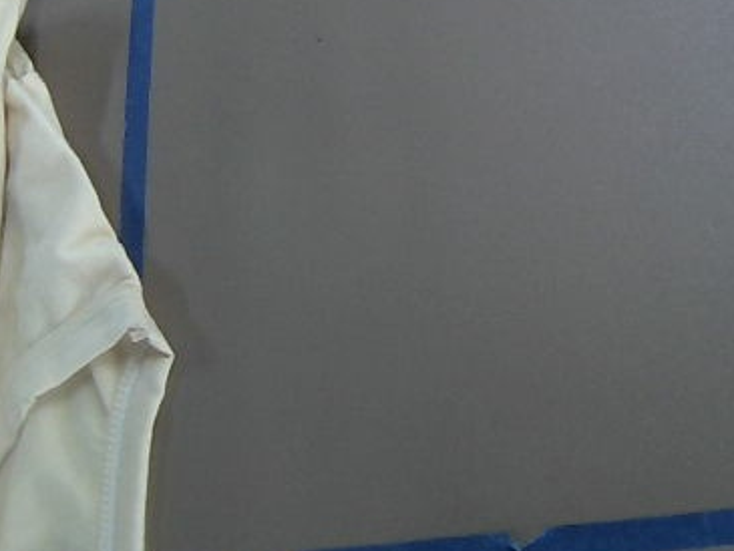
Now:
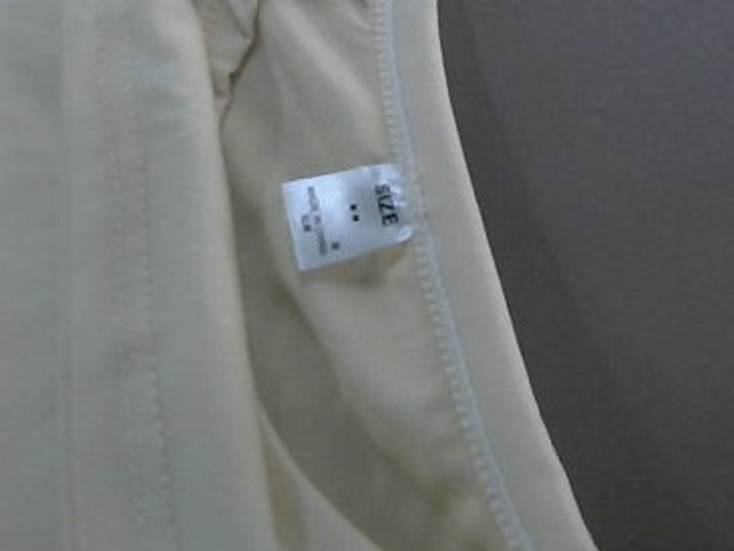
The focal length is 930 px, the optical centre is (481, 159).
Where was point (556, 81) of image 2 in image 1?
out of view
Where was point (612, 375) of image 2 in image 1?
out of view
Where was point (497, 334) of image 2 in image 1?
out of view
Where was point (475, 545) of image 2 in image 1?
out of view
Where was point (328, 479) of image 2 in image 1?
out of view
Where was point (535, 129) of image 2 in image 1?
out of view
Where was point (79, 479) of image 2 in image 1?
out of view
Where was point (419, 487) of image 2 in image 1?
out of view
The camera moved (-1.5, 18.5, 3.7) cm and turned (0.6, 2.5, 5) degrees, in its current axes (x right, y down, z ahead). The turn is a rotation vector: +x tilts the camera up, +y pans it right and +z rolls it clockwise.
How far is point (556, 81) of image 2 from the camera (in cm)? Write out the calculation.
In image 1: out of view, so can't triangulate
Estimated depth ~ 22.2 cm
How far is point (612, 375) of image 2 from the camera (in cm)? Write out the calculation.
In image 1: out of view, so can't triangulate
Estimated depth ~ 19.5 cm
